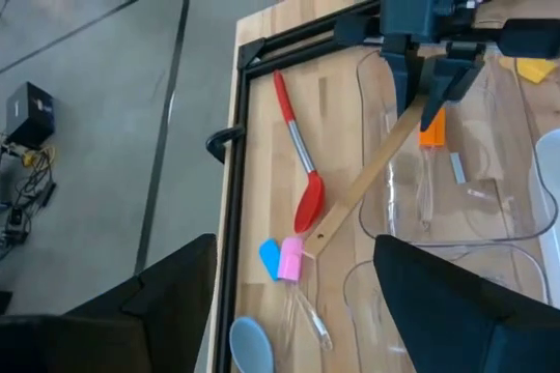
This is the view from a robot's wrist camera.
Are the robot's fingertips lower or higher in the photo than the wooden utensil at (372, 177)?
lower
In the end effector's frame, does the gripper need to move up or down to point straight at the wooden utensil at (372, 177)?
down
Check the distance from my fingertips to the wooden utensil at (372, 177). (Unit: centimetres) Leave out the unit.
21.6
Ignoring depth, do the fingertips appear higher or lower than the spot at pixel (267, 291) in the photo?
higher
